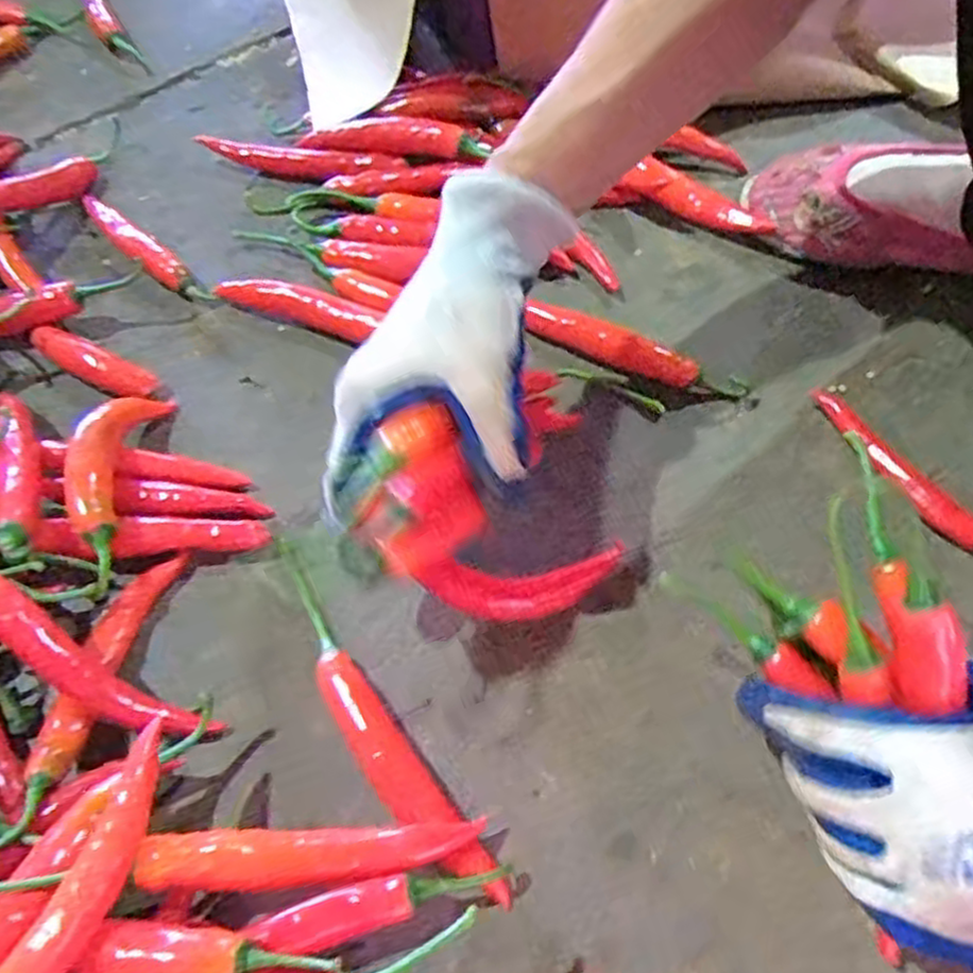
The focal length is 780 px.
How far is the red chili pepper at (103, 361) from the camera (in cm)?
45.4
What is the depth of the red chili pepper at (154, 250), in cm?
50.0
